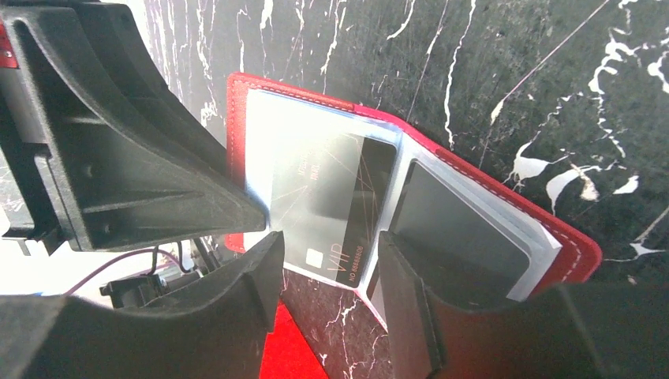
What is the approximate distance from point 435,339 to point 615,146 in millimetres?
66

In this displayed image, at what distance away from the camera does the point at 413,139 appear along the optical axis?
12.6cm

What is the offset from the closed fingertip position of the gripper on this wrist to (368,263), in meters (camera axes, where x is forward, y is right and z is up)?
(0.015, 0.018, -0.015)

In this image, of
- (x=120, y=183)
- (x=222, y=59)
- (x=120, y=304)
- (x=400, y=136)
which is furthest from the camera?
(x=120, y=304)

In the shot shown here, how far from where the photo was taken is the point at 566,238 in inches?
3.65

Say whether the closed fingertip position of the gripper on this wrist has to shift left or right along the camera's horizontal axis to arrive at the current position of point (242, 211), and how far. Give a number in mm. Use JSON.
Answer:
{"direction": "left", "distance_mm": 43}

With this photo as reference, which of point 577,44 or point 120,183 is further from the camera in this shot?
point 120,183

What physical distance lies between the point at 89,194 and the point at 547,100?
0.576ft

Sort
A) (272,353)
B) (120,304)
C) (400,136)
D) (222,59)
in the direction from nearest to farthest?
1. (400,136)
2. (272,353)
3. (222,59)
4. (120,304)

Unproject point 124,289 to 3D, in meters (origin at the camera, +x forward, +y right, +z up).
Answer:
(0.447, -0.278, -0.127)

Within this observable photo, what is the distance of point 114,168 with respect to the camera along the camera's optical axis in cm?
15.0

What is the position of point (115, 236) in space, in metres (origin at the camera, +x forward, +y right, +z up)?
(0.161, -0.104, -0.021)

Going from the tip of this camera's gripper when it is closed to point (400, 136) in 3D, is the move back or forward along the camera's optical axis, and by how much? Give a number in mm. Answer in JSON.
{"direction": "back", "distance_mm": 18}

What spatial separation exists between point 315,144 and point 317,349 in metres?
0.185

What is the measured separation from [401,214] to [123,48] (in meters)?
0.143

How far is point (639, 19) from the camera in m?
0.075

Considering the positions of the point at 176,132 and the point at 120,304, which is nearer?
the point at 176,132

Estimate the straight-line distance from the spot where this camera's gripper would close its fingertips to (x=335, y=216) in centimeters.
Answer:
1.1

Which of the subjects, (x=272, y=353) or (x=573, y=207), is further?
(x=272, y=353)

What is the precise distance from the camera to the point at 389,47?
0.135 m

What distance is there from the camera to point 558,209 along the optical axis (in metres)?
0.098

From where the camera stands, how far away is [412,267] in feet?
0.318

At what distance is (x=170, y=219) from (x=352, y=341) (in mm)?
132

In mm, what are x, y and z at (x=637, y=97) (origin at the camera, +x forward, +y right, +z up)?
(79, 70, 22)

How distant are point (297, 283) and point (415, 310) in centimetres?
19.2

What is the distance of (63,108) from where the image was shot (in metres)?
0.129

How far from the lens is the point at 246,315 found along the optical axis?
8.4 cm
